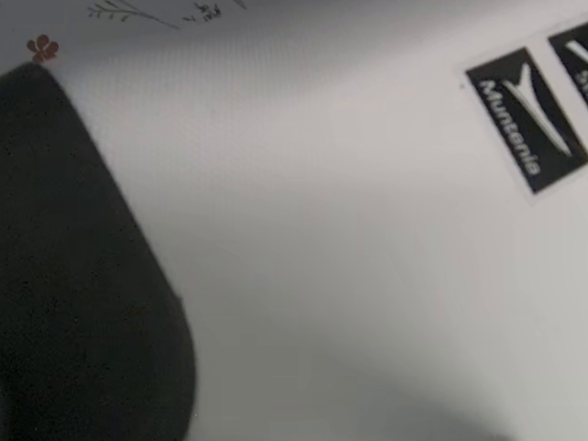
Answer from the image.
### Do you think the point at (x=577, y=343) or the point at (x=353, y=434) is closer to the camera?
The point at (x=353, y=434)

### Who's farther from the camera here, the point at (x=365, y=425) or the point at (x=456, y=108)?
The point at (x=456, y=108)

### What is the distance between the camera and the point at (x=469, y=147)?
118 mm

